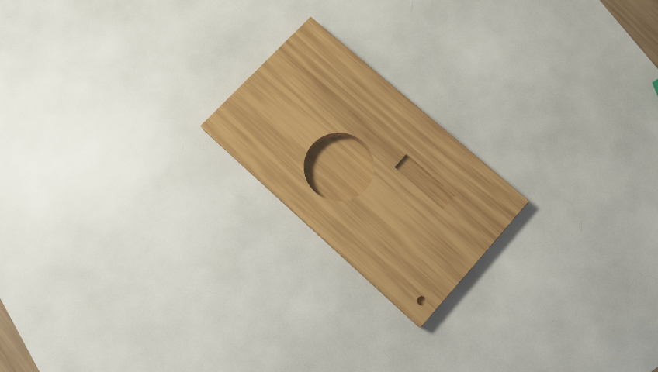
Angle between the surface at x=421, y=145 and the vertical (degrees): 90
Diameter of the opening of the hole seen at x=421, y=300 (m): 0.006
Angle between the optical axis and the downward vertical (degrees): 12
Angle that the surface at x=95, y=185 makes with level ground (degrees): 0
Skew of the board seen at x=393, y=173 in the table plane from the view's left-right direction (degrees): 43
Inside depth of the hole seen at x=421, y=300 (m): 0.005
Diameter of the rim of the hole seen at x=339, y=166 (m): 0.045
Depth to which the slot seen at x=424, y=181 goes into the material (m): 0.003
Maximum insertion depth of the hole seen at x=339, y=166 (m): 0.009
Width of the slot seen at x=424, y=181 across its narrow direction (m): 0.012
